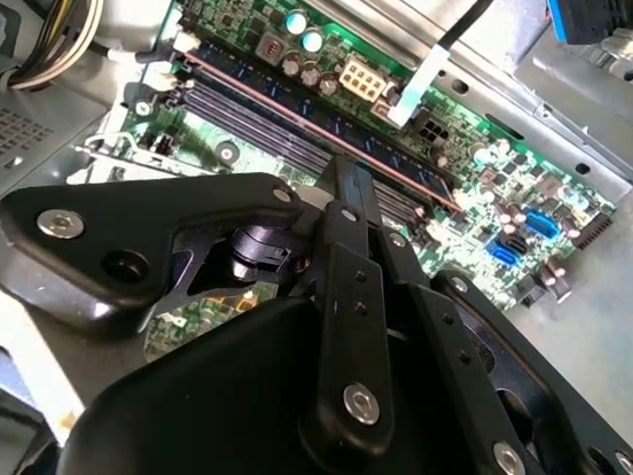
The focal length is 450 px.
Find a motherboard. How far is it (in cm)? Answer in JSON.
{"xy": [275, 90], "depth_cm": 19.0}
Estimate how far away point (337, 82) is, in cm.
19.9
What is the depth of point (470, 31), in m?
0.21
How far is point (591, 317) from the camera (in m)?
0.23
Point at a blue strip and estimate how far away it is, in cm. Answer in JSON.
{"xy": [553, 4], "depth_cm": 16.6}
